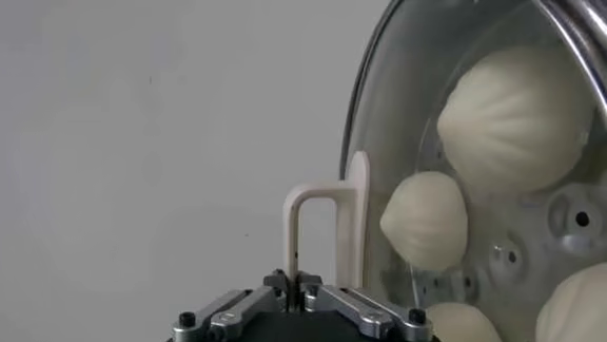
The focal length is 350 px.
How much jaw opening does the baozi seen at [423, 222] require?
I'd estimate 6.3 centimetres.
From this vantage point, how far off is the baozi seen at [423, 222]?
25.2 centimetres.
